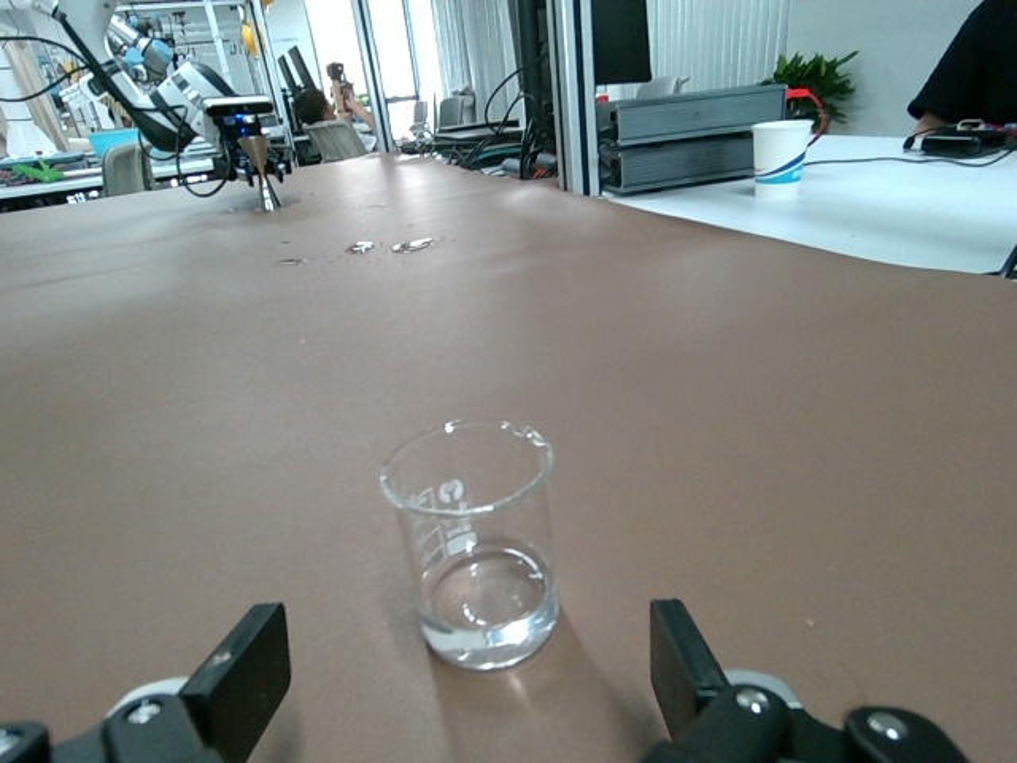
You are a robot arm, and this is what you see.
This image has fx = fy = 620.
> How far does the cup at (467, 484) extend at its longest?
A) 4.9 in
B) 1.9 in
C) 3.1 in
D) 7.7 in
C)
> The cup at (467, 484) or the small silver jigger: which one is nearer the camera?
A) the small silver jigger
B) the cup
B)
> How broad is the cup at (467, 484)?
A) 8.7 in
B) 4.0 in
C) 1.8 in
C)
